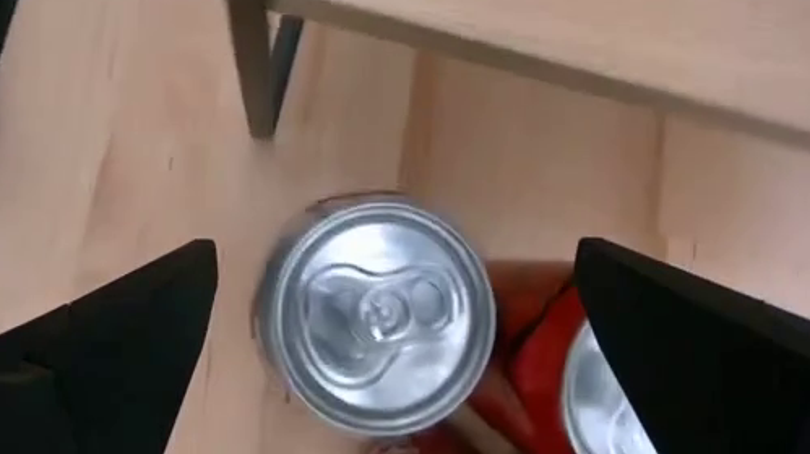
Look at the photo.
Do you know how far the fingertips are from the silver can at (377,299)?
2.3 cm.

